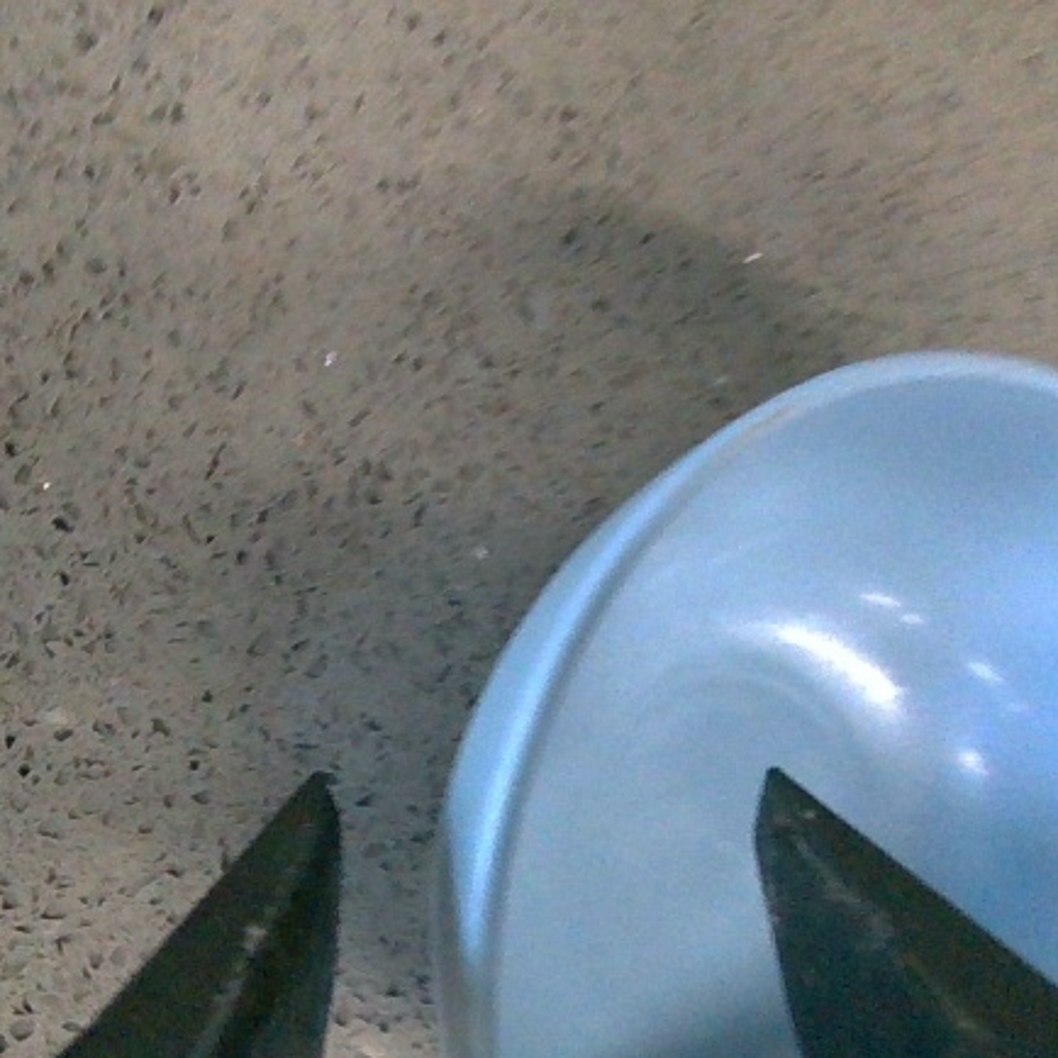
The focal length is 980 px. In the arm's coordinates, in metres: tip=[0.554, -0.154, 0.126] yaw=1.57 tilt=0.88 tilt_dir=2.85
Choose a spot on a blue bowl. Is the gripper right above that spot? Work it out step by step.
Blue bowl: pixel (883, 730)
Where the gripper would land: (384, 832)
Offset right in the picture ≈ 0.083 m
Offset up in the picture ≈ 0.019 m
Picture right, in the arm's axes = (cos(yaw), sin(yaw)) = (cos(1.57), sin(1.57)) = (0.001, 1.000)
Picture up, in the arm's axes = (-sin(yaw), cos(yaw)) = (-1.000, 0.001)
Move = offset right × picture right + offset up × picture up = 0.083 × (0.001, 1.000) + 0.019 × (-1.000, 0.001) = (-0.019, 0.083) m
New position = tip + move = (0.554, -0.154) + (-0.019, 0.083) = (0.535, -0.071) m
Distance to move = √((-0.019)² + 0.083²) = 0.085 m
Lined up (within 0.02 m)? 0.085 ≥ 0.02, so no
